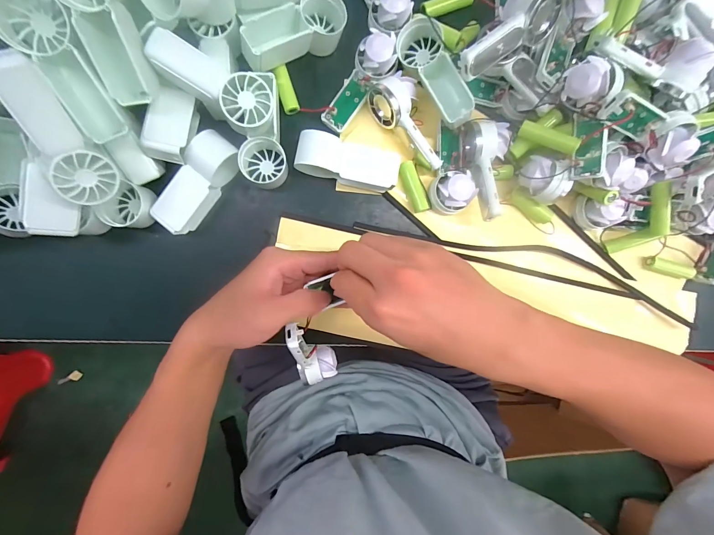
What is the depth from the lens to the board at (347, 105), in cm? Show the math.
Edges: (362, 81), (329, 128)
Real size parallel to the image plane ≈ 5.4 cm
Apparent size = √((362 - 329)² + (128 - 81)²) = 57 px
Focal length ≈ 330 px
Depth = focal length × real size / apparent size = 330 × 5.4 / 57 = 31.3 cm
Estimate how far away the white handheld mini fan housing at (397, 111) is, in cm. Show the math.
Edges: (392, 75), (434, 170)
Real size parallel to the image plane ≈ 9.6 cm
Apparent size = √((434 - 392)² + (170 - 75)²) = 104 px
Depth = focal length × real size / apparent size = 330 × 9.6 / 104 = 30.5 cm
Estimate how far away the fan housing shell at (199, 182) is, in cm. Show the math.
Edges: (226, 139), (163, 227)
Real size parallel to the image plane ≈ 9.7 cm
Apparent size = √((226 - 163)² + (227 - 139)²) = 108 px
Depth = focal length × real size / apparent size = 330 × 9.7 / 108 = 29.6 cm
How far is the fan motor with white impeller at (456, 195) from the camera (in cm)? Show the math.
Edges: (427, 192), (477, 192)
Real size parallel to the image plane ≈ 4.7 cm
Apparent size = 477 - 427 = 50 px
Depth = focal length × real size / apparent size = 330 × 4.7 / 50 = 31.0 cm
